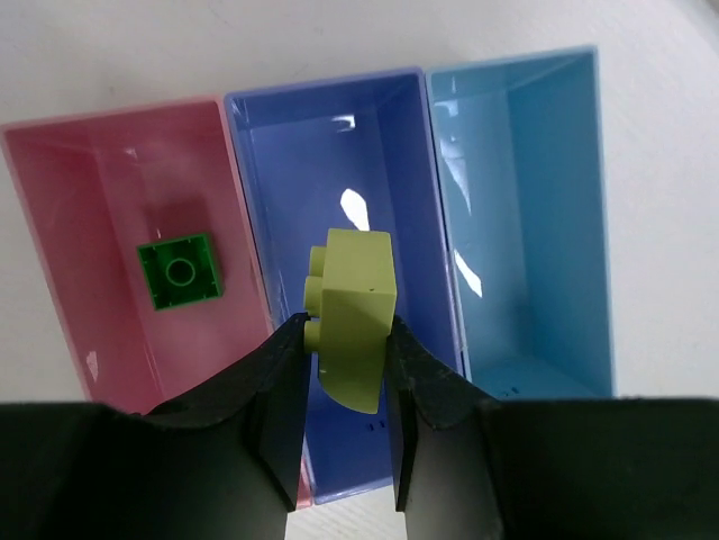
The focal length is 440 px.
**To shift a digital zoom from framing the lime-green studded plastic brick near (351, 286) to framing the small dark green square brick near (181, 269), which horizontal direction must the view pan in the image, left or right?**
Left

**If the small dark green square brick near (181, 269) were pushed sideways toward the image's middle, would it go right or left?**
Right

**If a background remover erased everything farther away than the nearer of the lime-green studded plastic brick near (351, 286) and the small dark green square brick near (181, 269), would the lime-green studded plastic brick near (351, 286) survive?**
Yes

**Consider two claims. First: the small dark green square brick near (181, 269) is farther from the lens than the lime-green studded plastic brick near (351, 286). Second: the lime-green studded plastic brick near (351, 286) is farther from the lens than the small dark green square brick near (181, 269). Which one is correct, the second claim or the first claim?**
The first claim

